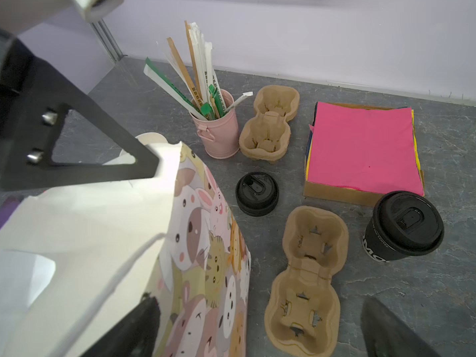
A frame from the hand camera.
**Question:** Going by the photo, to move the brown pulp cup carrier to where the lidded black coffee cup is, would you go right or left?
**Answer:** right

**Question:** hey, in this photo is the lidded black coffee cup on the left or right side of the loose black lid?
**Answer:** right

**Question:** Assuming the brown pulp cup carrier stays put, should the loose black lid be carried down or up in the picture to reach it?
**Answer:** down

